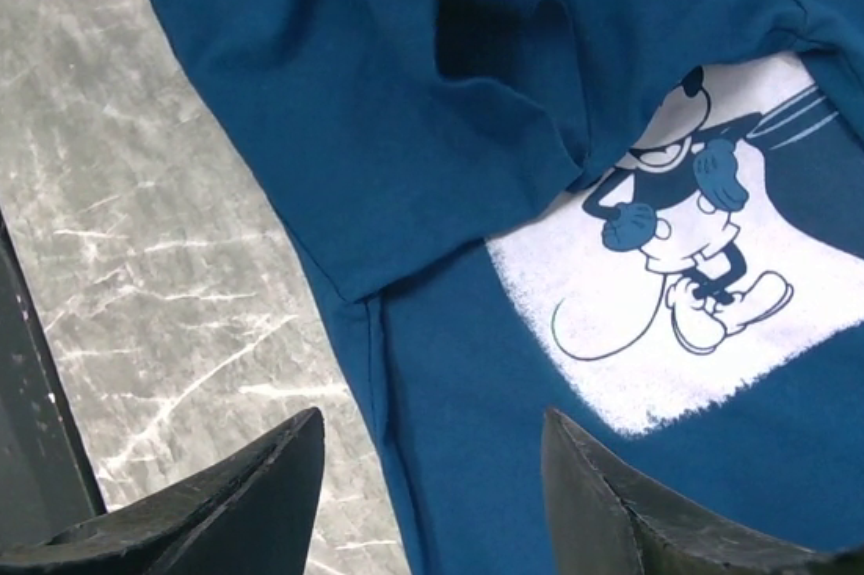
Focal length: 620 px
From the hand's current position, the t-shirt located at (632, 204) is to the right.
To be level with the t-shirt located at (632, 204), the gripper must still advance 14 centimeters.
